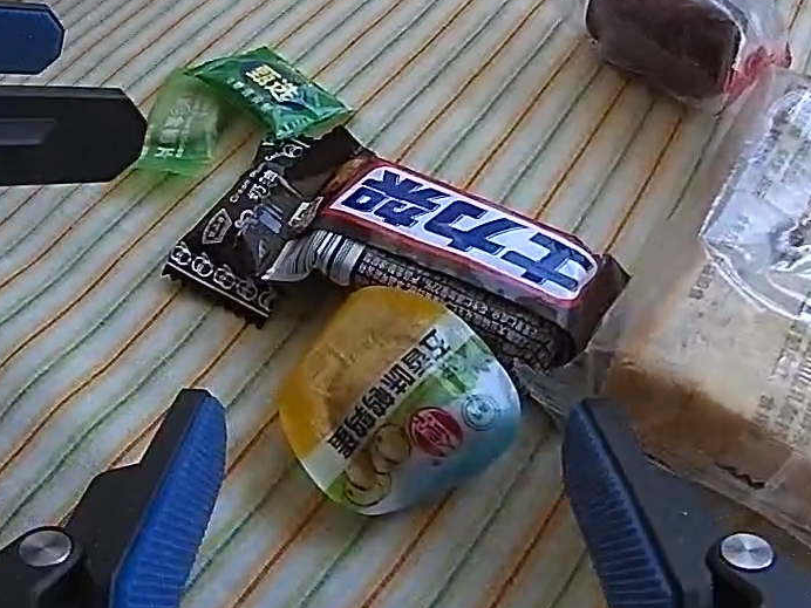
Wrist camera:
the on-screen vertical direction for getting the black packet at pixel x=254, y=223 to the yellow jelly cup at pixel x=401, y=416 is down
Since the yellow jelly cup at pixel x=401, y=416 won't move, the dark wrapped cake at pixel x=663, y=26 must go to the left in the image to meet it.
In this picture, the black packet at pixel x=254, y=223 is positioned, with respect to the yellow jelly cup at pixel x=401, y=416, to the left.
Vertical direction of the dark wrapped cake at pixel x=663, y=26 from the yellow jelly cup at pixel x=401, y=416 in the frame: up
